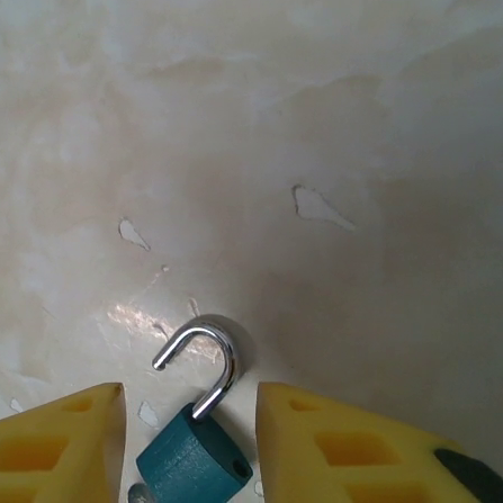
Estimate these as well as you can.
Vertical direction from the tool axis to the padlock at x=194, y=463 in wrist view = Down
